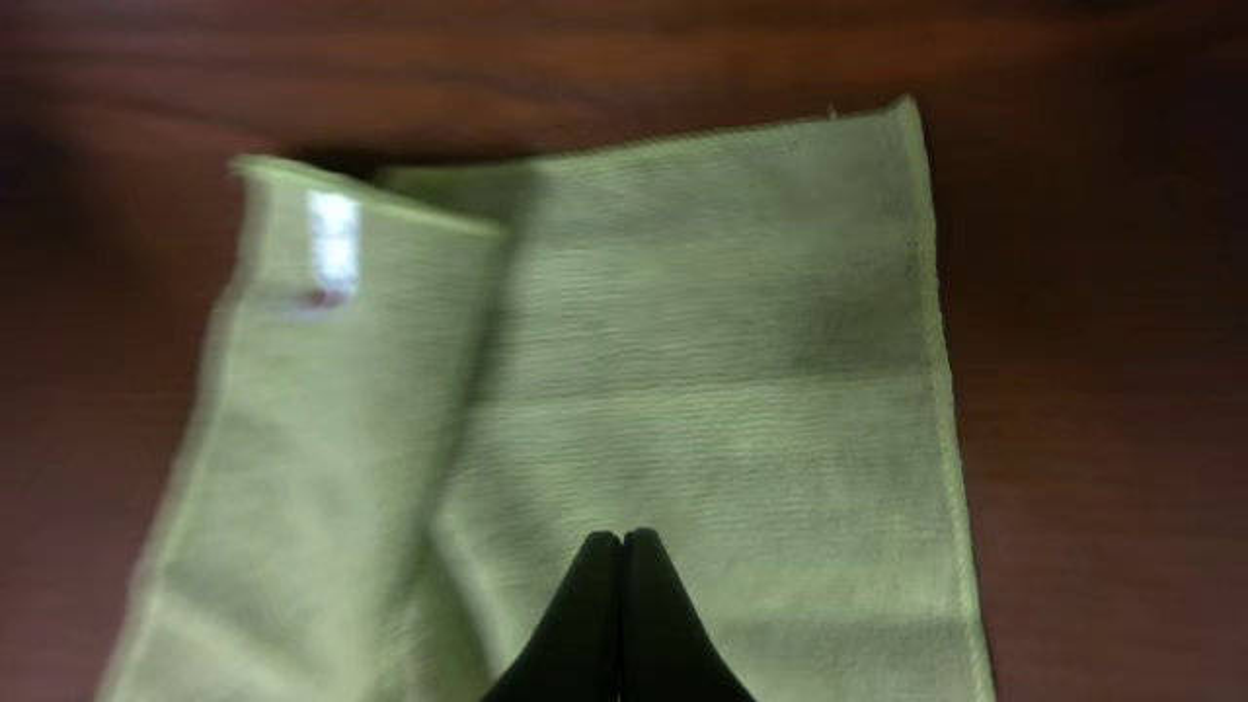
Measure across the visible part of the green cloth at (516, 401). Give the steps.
True span: about 21.7 cm
Edge pixels: (201, 401), (950, 401)
Span in the image = 950 - 201 = 749 px
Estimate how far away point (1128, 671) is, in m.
0.144
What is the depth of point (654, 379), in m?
0.167
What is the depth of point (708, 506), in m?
0.165
